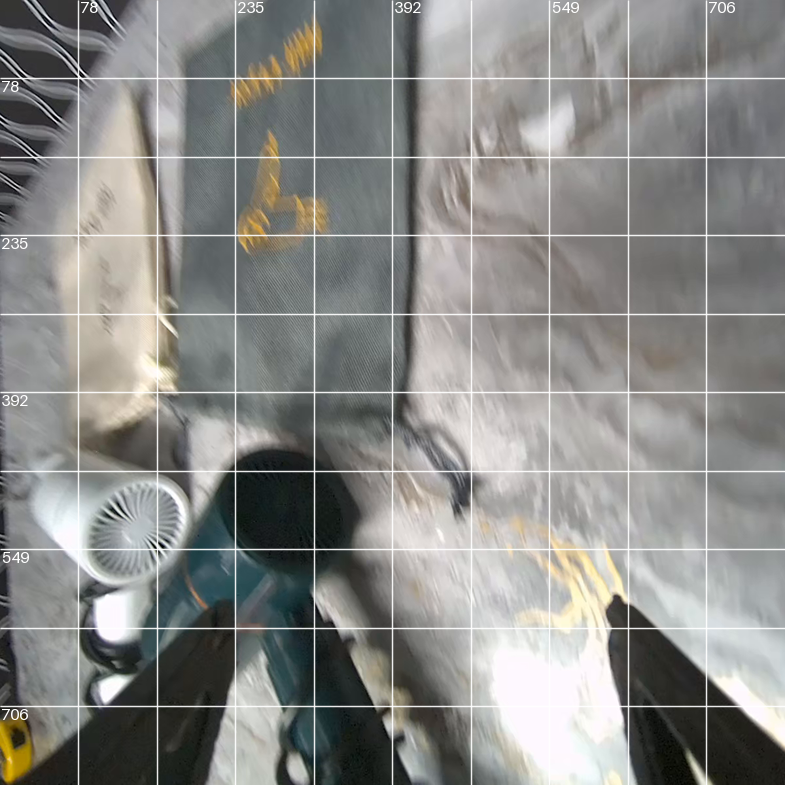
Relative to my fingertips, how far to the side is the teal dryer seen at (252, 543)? 0.071 m left.
